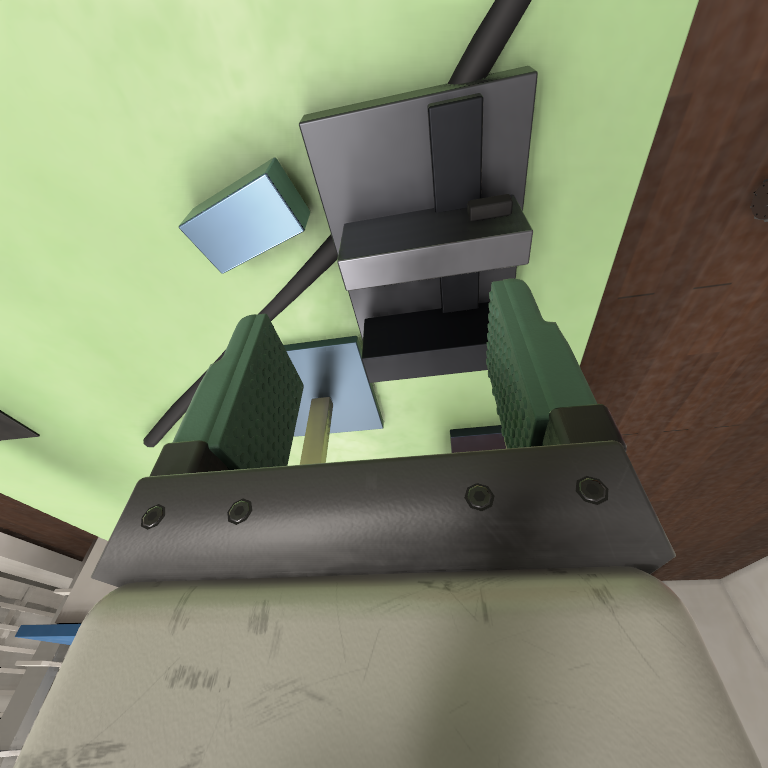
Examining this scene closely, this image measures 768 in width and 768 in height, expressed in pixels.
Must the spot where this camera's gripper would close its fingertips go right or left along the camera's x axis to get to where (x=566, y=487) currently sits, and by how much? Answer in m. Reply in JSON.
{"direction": "right", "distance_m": 0.030}

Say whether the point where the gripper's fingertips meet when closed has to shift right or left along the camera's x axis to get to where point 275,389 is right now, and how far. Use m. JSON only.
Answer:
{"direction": "left", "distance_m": 0.036}

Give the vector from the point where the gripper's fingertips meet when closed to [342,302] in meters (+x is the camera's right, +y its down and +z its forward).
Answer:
(-0.050, -0.083, 0.309)

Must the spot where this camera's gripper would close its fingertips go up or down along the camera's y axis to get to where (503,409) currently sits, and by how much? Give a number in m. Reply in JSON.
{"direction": "down", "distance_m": 0.024}

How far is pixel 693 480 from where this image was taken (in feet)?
8.165

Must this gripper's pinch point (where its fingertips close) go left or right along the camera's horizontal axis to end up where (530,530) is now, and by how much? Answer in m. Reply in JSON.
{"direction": "right", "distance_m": 0.023}

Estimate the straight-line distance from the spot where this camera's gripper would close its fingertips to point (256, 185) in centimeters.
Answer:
25.2

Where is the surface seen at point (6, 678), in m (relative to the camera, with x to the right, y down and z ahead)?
(-3.782, 2.951, 3.642)

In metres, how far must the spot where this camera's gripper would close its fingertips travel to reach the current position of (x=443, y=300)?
0.279

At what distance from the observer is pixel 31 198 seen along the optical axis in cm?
35.2

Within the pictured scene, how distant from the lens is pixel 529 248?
286mm

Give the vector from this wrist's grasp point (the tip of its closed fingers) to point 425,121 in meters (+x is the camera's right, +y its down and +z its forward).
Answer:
(0.032, -0.187, 0.150)

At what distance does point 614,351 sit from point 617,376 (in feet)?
0.606

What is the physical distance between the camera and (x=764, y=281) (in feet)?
4.328

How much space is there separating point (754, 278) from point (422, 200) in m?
1.646

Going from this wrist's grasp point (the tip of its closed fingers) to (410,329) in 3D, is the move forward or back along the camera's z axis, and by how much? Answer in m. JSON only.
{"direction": "forward", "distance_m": 0.267}

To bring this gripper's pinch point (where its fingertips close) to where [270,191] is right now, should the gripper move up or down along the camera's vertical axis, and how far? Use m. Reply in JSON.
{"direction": "up", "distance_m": 0.147}

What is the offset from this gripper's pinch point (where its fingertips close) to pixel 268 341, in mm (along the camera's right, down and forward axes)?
(-38, 2, -10)

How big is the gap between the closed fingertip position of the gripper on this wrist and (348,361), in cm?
36.8

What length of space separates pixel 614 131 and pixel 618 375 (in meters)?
1.675
